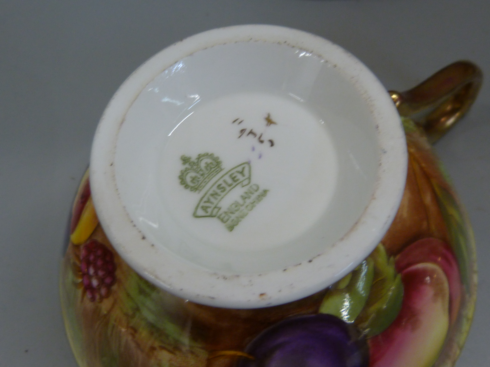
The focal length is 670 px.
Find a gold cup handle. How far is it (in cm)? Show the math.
Pixel: (440, 98)
Edge pixels: (404, 116), (480, 72)
Size in the image = sqrt((480 - 404)**2 + (116 - 72)**2) = 88 px
Actual size ~ 1.6 cm
Depth = focal length * actual size / size in the image = 670 * 1.6 / 88 = 12.2 cm
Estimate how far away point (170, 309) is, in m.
0.093
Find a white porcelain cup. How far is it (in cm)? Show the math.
Pixel: (249, 167)
Edge pixels: (92, 193), (403, 137)
Size in the image = sqrt((403 - 92)**2 + (193 - 137)**2) = 316 px
Actual size ~ 4.5 cm
Depth = focal length * actual size / size in the image = 670 * 4.5 / 316 = 9.5 cm
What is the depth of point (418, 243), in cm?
10.0
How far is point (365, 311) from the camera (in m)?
0.094
